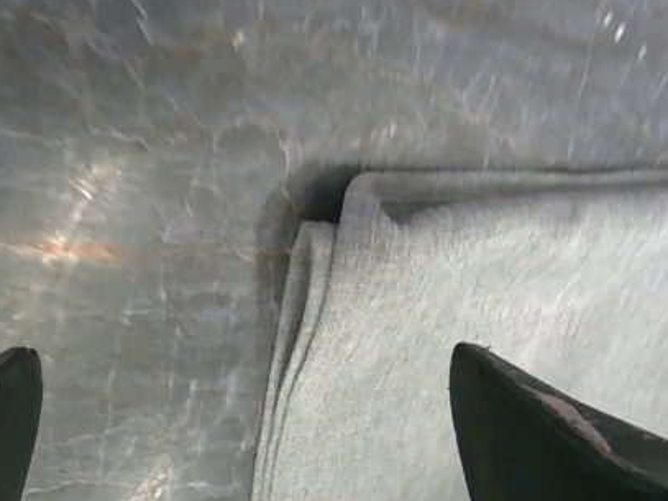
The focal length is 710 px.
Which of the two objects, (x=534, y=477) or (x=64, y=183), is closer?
(x=534, y=477)

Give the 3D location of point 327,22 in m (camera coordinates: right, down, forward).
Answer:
(-0.002, -0.057, 0.180)

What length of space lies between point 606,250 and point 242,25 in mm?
165

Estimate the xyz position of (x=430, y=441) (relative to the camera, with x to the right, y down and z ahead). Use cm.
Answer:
(3.8, 7.6, 28.5)

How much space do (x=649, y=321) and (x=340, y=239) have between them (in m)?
0.163

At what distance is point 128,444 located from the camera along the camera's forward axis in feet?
0.710

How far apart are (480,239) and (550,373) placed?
92 mm

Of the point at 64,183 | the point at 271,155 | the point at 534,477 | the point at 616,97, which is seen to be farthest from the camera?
the point at 616,97

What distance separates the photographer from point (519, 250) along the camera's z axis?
0.247m

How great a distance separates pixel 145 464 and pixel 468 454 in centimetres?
12.5

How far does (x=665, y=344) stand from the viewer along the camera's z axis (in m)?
0.324

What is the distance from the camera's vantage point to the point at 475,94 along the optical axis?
213 mm

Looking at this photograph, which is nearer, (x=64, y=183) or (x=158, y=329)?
(x=64, y=183)

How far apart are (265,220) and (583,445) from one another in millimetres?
122

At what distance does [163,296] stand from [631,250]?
0.178 meters

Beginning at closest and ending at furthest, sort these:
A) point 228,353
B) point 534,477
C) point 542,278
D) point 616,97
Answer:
point 534,477 < point 228,353 < point 616,97 < point 542,278

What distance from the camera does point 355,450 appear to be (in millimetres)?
268

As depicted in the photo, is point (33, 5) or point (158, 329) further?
point (158, 329)

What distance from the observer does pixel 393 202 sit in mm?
217

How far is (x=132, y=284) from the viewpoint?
0.190m

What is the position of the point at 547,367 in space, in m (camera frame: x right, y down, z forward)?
(0.084, 0.047, 0.295)

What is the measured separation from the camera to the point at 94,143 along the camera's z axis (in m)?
0.167

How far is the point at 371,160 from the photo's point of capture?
207 millimetres
